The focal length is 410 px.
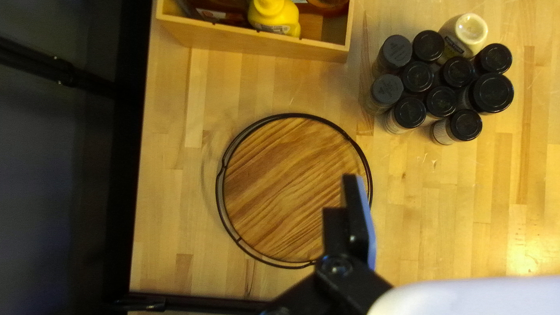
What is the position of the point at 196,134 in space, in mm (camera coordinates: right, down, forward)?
(-137, -37, 689)

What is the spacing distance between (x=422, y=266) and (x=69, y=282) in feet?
2.060

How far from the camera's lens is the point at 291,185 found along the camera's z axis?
64.7 centimetres

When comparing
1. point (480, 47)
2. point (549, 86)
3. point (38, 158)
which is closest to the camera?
point (480, 47)

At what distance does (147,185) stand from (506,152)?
1.942 feet

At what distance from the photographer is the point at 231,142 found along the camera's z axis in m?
0.642

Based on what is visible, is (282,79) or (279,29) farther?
(282,79)

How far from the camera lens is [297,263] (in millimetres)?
644

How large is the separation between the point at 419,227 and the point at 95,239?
62.5cm

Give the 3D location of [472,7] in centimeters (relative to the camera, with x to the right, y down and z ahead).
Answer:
(31.7, -24.7, 65.4)

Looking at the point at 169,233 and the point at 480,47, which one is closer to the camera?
the point at 480,47

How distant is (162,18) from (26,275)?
45.6 cm

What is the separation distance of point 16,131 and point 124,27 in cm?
37.7

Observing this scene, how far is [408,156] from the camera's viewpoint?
0.656 meters

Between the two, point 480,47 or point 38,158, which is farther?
point 38,158

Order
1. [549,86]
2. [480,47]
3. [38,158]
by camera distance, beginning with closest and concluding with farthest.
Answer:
[480,47] → [549,86] → [38,158]

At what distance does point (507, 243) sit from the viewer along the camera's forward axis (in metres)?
0.640

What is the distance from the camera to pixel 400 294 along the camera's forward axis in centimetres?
7.8

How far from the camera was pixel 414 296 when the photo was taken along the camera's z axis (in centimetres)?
7.7

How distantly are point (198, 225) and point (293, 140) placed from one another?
0.691 feet

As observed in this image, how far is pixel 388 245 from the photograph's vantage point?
0.655 m

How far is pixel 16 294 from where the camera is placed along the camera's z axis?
0.652 meters

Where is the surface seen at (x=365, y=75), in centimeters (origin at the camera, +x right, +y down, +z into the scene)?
(14.1, -13.5, 66.7)
